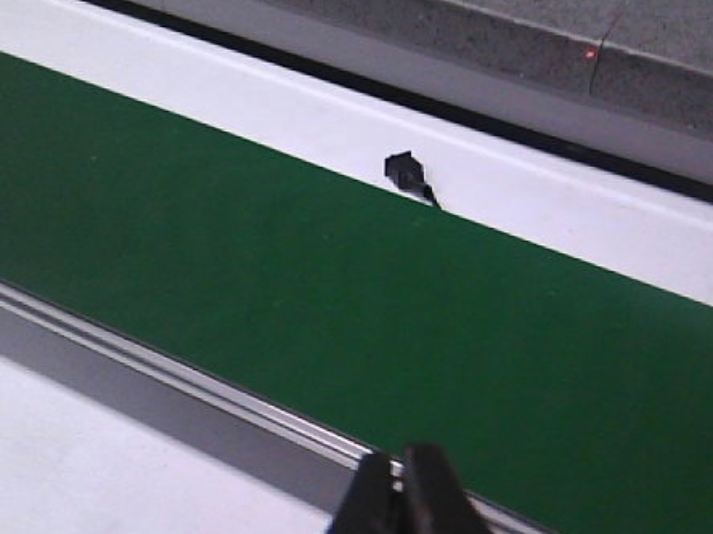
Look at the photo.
viewer distance to pixel (171, 417) - 38.4 centimeters
viewer distance to pixel (545, 343) - 35.7 centimeters
viewer distance to pixel (196, 244) - 39.7 centimeters
viewer distance to pixel (214, 214) - 41.4 centimeters
viewer distance to pixel (309, 493) - 36.3 centimeters
viewer distance to pixel (134, 222) - 40.9 centimeters
measured depth of pixel (402, 156) - 54.0 centimeters
d(pixel (134, 222), pixel (214, 214)) - 4.0 centimeters
